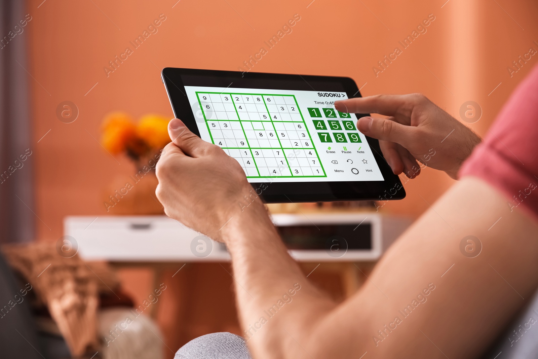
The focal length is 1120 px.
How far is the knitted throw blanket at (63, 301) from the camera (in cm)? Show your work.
Endpoints: (5, 245), (81, 356)
Real size ≈ 21.0 cm
Size in pixels = √((81 − 5)² + (356 − 245)²) = 135 px
Depth = focal length × real size / size in pixels = 1120 × 21.0 / 135 = 174.2 cm
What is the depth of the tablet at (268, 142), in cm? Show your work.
Endpoints: (163, 69), (404, 197)
Real size ≈ 30.4 cm
Size in pixels = √((404 − 163)² + (197 − 69)²) = 273 px
Depth = focal length × real size / size in pixels = 1120 × 30.4 / 273 = 124.7 cm
